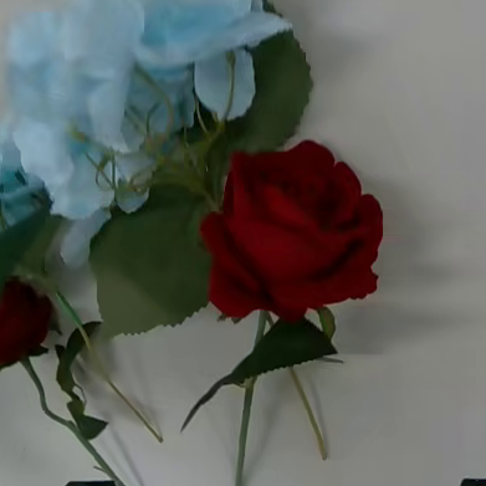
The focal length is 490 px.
**Question:** What does the red rose bloom @ column 292, row 233 measure across? [millimeters] Return JSON.
**Answer:** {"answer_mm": 80}

